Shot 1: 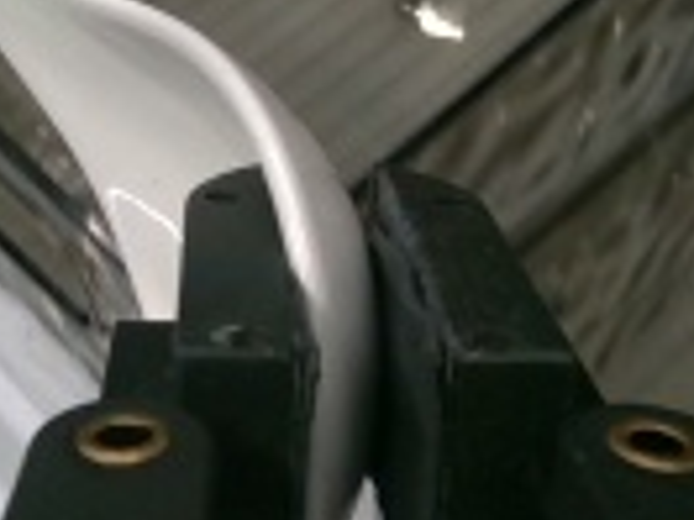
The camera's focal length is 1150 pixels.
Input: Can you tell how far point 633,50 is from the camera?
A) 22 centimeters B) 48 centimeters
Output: A
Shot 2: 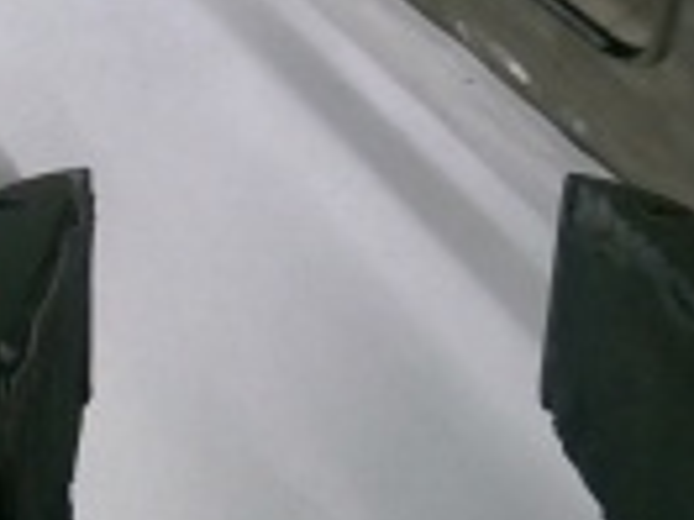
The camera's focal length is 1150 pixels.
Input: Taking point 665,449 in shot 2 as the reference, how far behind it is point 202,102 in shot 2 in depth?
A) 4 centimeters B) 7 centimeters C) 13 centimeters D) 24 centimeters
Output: C
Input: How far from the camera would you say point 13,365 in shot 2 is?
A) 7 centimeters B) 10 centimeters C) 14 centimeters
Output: A
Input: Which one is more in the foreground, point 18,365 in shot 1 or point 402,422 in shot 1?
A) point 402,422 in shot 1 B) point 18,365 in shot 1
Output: A
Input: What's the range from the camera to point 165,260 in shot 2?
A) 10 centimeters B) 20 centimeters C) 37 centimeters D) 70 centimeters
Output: B
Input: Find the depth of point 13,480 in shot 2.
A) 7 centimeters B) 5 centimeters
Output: A
